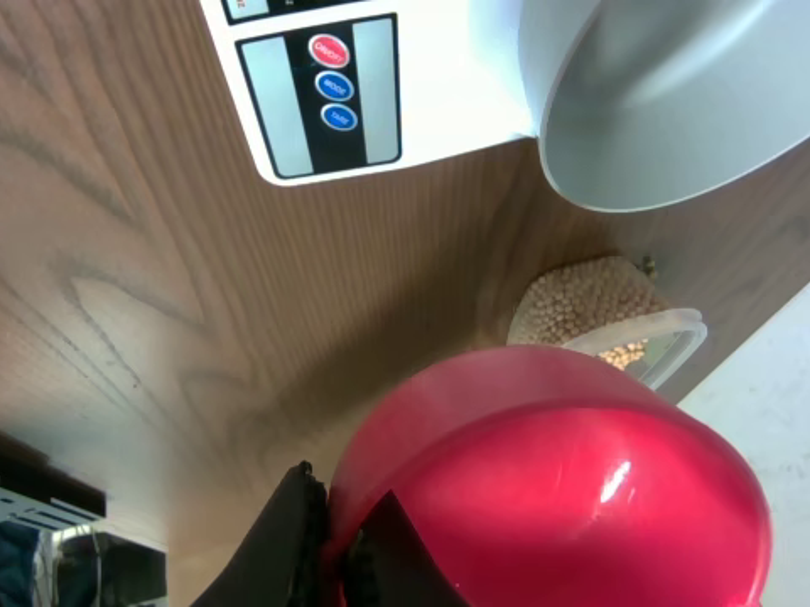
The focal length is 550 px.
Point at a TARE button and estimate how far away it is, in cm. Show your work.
Position in the image: (328, 51)
Edges: (310, 44), (350, 58)
Size in pixels = √((350 − 310)² + (58 − 44)²) = 42 px
Actual size ≈ 1.5 cm
Distance = focal length × actual size / size in pixels = 550 × 1.5 / 42 = 19.6 cm
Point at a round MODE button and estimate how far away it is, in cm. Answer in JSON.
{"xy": [333, 83], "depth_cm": 20.3}
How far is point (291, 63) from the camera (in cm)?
19.4
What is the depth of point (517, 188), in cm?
30.3
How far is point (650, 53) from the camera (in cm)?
20.0
